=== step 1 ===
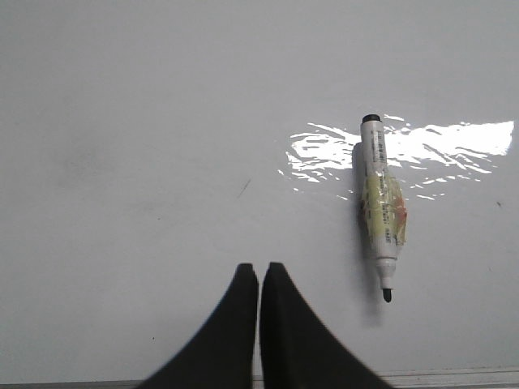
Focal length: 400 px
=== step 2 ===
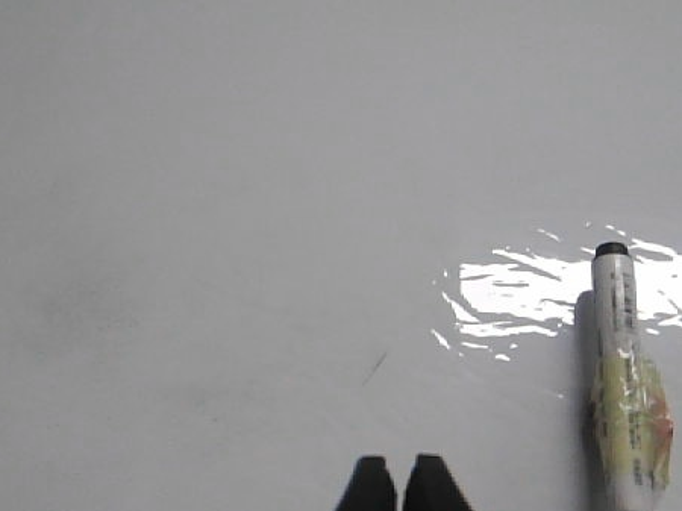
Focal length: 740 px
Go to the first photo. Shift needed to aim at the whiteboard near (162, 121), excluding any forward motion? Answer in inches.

left: 3.0 inches / up: 0.0 inches

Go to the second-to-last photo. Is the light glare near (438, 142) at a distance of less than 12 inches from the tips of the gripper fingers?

yes

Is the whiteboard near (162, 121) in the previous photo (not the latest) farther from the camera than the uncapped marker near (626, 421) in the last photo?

yes

